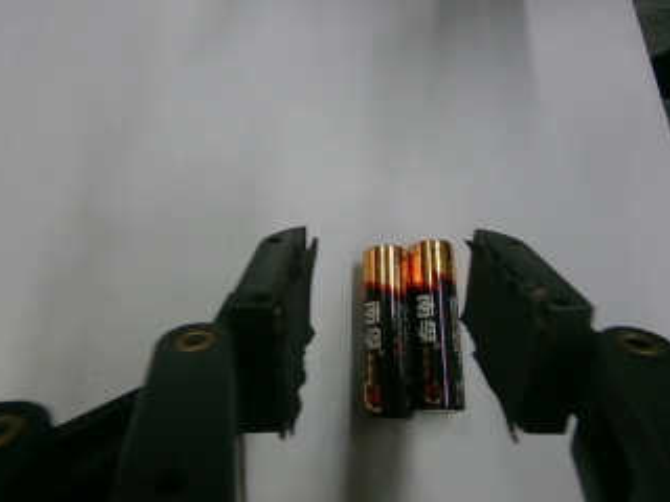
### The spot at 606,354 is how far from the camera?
around 6.6 cm

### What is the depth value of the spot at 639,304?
around 14.9 cm

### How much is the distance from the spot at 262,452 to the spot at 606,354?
around 9.5 cm

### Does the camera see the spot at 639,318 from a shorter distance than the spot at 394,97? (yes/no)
yes

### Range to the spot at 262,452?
around 12.7 cm

